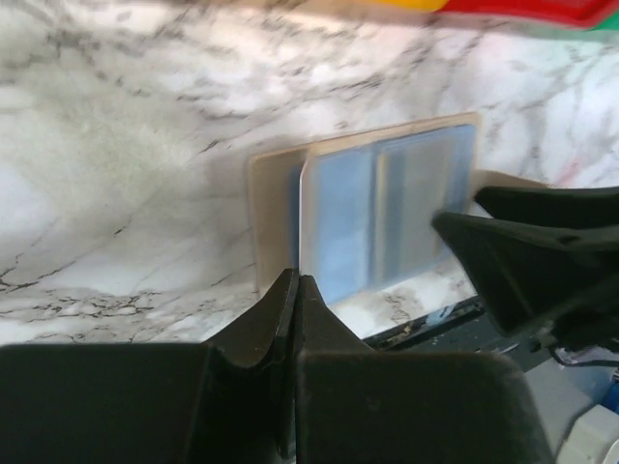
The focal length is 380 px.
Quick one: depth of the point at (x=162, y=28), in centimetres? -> Estimated at 13.6 cm.
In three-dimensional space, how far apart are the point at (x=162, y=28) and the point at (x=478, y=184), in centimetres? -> About 22.0 cm, straight-line.
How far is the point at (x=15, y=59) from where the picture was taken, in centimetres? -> Its depth is about 12.0 cm.
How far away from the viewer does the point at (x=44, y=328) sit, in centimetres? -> It's roughly 15.5 cm from the lens.
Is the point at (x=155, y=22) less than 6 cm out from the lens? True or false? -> False.
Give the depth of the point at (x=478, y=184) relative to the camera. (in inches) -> Somewhere near 10.5 in.
